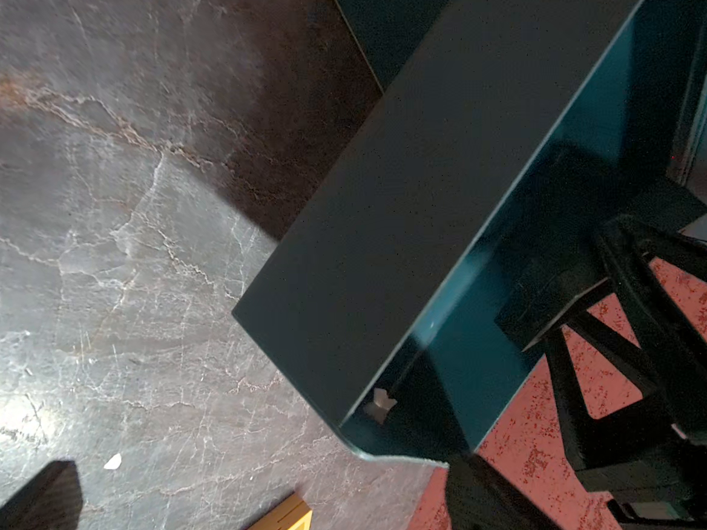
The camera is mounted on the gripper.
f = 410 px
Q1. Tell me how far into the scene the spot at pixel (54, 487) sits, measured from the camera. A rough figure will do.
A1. 75 millimeters

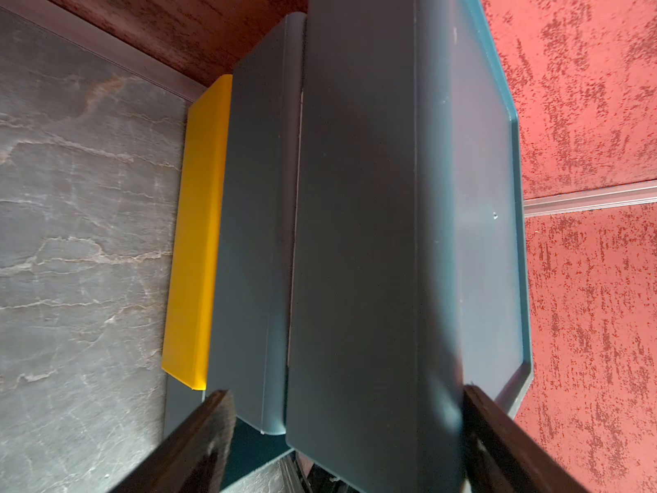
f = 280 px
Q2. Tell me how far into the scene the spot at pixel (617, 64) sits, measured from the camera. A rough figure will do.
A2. 227 millimeters

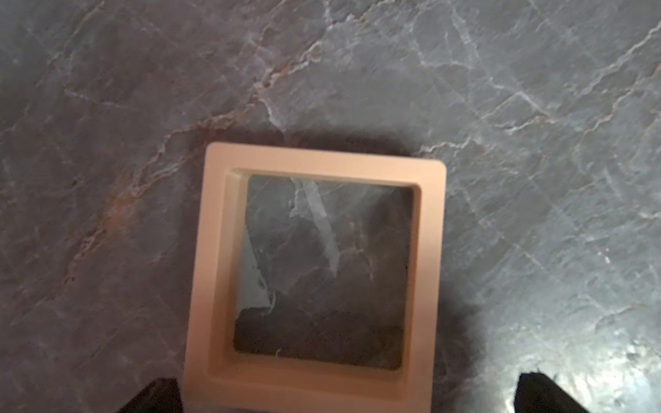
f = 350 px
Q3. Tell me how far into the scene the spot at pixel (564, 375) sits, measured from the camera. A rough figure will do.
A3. 110 millimeters

